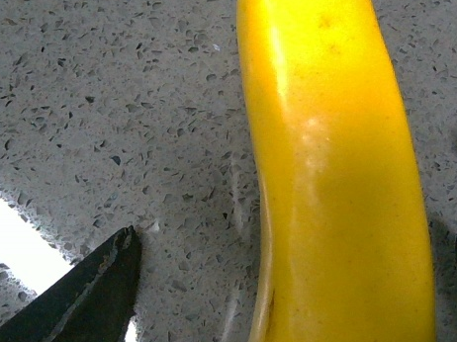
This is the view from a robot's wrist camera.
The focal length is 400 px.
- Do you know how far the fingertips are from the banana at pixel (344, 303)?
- It's 29 millimeters.
